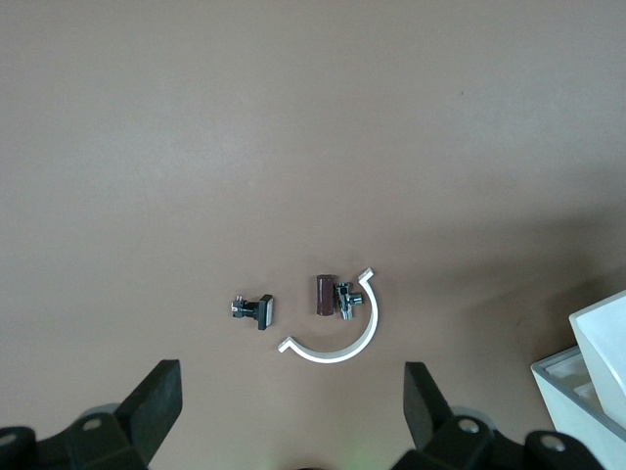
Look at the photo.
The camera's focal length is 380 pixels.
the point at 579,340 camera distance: 0.474 metres
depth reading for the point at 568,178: 0.595 metres
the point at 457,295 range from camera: 0.622 metres
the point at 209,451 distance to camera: 0.663 metres
